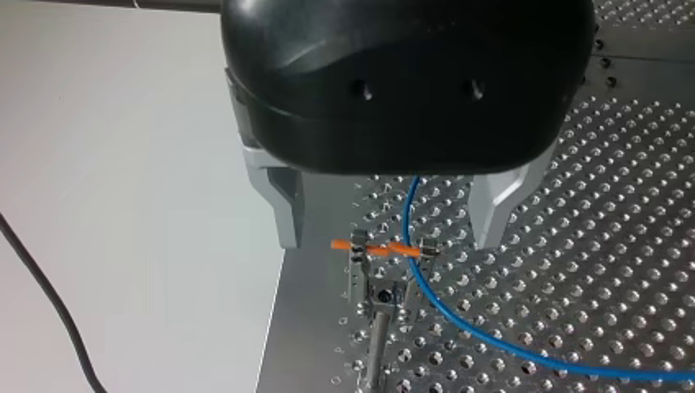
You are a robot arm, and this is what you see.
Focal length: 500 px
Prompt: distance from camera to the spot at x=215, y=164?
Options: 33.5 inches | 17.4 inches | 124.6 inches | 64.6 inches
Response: 17.4 inches

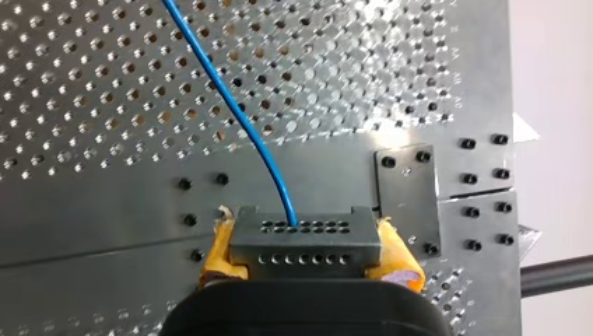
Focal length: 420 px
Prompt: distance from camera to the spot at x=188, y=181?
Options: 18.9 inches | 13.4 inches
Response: 13.4 inches

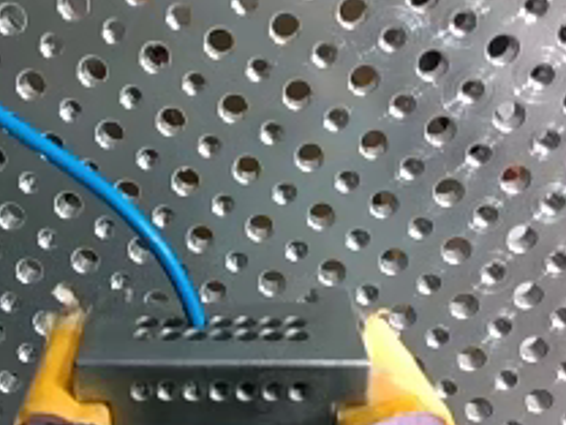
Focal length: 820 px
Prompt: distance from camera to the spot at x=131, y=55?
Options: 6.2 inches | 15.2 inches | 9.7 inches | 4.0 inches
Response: 9.7 inches

